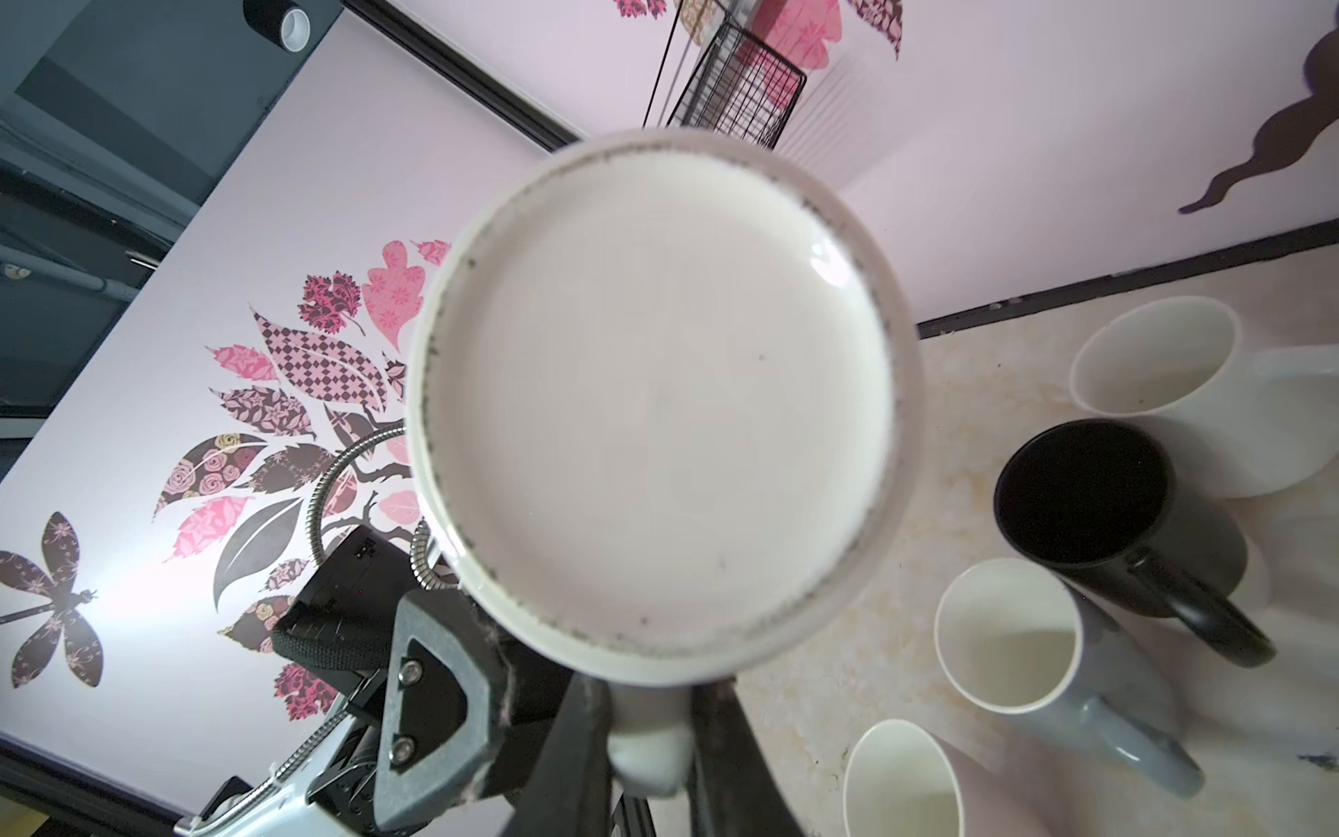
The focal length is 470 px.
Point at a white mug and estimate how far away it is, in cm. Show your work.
Pixel: (699, 341)
Endpoints: (467, 592), (883, 255)
Apparent size = sqrt((883 - 467)**2 + (592 - 255)**2) = 535 px
Actual size ~ 7.1 cm
Depth = focal length * actual size / apparent size = 470 * 7.1 / 535 = 6.2 cm
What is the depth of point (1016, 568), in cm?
27.7
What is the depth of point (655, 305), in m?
0.07
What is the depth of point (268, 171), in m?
0.67
